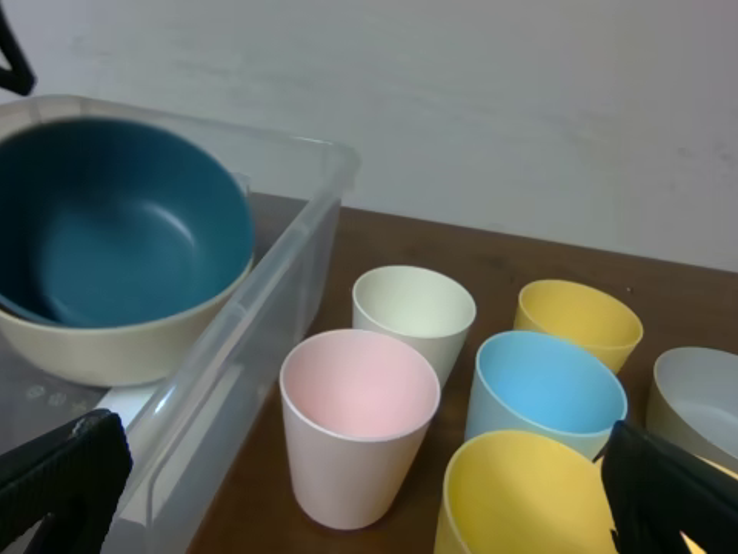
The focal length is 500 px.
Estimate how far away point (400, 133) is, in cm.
57.8
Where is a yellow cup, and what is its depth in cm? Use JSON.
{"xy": [566, 310], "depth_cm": 35.1}
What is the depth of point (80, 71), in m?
0.597
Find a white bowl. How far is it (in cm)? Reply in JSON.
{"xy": [729, 410], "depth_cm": 36.6}
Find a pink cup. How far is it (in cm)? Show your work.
Location: (360, 391)
Edge pixels: (303, 510), (383, 335)
Apparent size = √((383 - 303)² + (510 - 335)²) = 192 px
Physical size ≈ 10.0 cm
Distance from the camera = focal length · physical size / apparent size = 500 · 10.0 / 192 = 26.0 cm
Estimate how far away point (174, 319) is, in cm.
27.2
